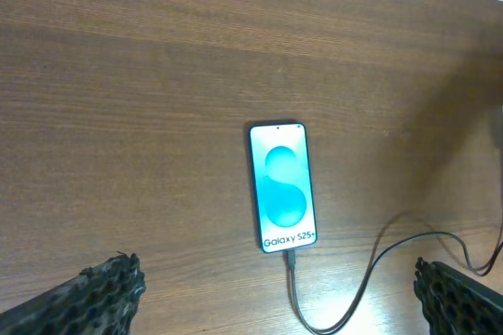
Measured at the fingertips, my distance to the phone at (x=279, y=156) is 11.4 in.
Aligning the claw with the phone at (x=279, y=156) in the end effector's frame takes 0.3 in left and 3.3 in down.
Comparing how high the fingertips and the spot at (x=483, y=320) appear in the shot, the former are higher.
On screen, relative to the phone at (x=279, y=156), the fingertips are lower.
